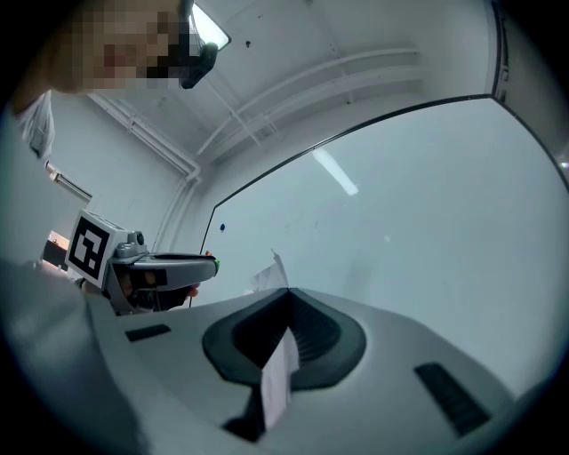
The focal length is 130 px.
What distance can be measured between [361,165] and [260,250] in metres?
0.29

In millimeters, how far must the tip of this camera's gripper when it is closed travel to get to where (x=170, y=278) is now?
125

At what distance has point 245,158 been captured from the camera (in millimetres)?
1916

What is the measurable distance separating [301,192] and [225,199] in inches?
18.32

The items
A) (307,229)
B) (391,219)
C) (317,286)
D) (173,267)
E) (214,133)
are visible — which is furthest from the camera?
(214,133)

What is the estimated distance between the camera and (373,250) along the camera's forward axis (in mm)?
170

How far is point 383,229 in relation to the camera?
0.17 meters

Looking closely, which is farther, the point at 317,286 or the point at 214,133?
the point at 214,133

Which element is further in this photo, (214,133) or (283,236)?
(214,133)

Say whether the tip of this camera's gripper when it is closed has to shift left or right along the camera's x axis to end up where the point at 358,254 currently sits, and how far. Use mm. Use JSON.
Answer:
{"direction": "right", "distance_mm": 114}

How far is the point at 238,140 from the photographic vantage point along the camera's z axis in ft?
6.20

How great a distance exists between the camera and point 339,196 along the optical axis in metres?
0.24

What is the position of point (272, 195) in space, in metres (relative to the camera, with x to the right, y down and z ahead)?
(-0.039, -0.086, 0.377)

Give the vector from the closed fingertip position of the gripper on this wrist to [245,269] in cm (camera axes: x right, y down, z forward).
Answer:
(-9.7, 6.2, 22.3)

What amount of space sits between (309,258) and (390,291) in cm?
13.5

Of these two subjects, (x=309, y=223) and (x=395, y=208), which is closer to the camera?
(x=395, y=208)

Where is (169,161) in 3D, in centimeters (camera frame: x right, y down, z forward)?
(-188.1, -103.2, 164.0)

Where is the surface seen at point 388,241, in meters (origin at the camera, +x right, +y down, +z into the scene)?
(0.144, 0.023, 0.161)

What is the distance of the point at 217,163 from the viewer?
2520 mm

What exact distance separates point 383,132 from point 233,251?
1.644 ft

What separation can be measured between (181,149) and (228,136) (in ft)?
2.56

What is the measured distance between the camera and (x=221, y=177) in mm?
2077

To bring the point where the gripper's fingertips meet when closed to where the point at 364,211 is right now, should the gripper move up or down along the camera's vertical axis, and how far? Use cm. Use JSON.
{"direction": "up", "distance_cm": 7.6}

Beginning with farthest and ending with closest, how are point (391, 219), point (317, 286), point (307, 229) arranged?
point (307, 229)
point (317, 286)
point (391, 219)

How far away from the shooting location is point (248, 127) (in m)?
1.47

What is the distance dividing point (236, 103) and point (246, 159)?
882 millimetres

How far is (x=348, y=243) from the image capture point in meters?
0.20
